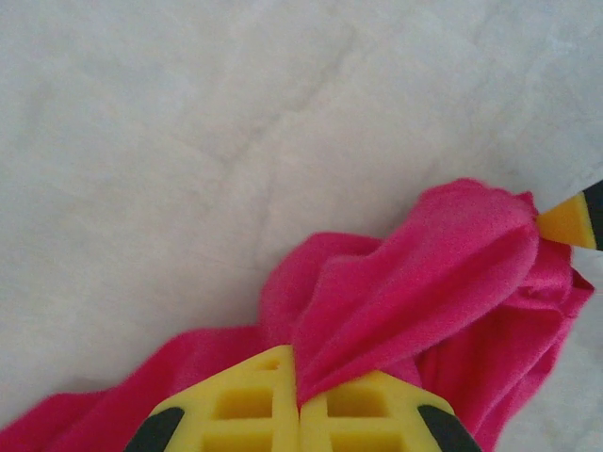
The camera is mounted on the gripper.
Of the two, the spot at pixel (379,13) and the spot at pixel (165,362), the farther is the spot at pixel (379,13).
A string stretched from the spot at pixel (165,362) to the spot at pixel (15,164) would measure 135 mm.
From the spot at pixel (303,370) to the spot at pixel (540,370) it is 234 mm.
Taking the spot at pixel (303,370) as the reference, the spot at pixel (15,164) is farther away by 125 mm.
Of the pair the spot at pixel (171,217) and the spot at pixel (252,41), the one farther out is the spot at pixel (252,41).
The spot at pixel (540,370) is at a depth of 237 mm.
